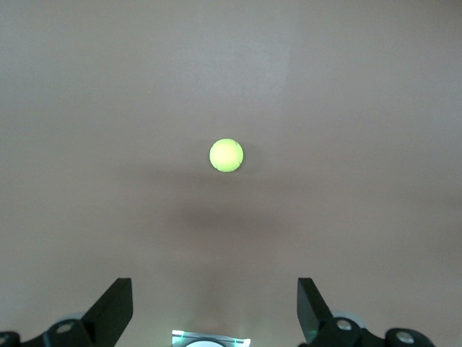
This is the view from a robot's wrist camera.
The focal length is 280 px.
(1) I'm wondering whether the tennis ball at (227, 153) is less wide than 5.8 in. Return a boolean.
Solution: True
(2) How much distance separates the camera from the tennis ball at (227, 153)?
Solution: 51.9 cm.
